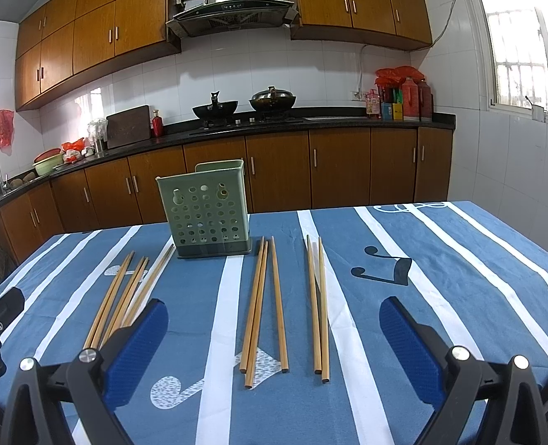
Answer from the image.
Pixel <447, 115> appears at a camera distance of 1.5 meters.
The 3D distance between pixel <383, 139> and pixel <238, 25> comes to 1.4 meters.
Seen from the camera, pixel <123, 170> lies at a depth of 1.4 meters.
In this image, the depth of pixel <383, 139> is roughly 1.5 meters.
